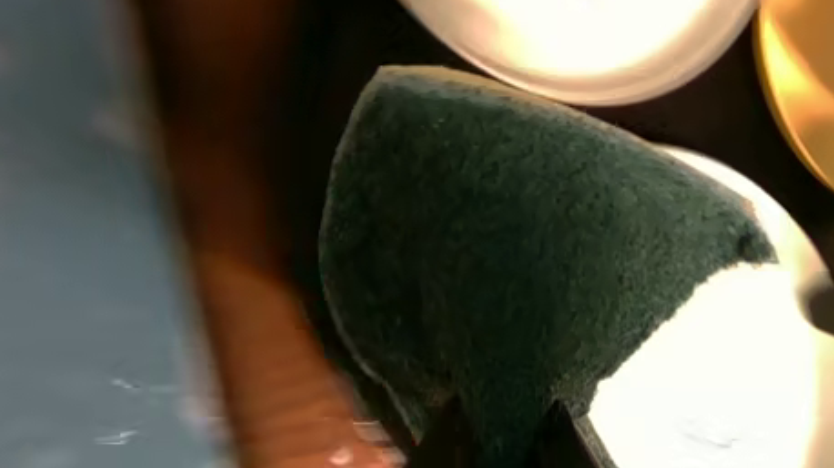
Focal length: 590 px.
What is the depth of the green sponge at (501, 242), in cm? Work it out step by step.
Physical span ≈ 5.4 cm
Edges: (374, 376), (611, 127)
Span in the image = √((611 - 374)² + (376 - 127)²) = 344 px
Depth = focal length · physical span / span in the image = 590 · 5.4 / 344 = 9.3 cm
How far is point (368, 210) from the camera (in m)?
0.090
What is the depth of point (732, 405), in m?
0.237
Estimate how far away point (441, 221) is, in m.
0.086
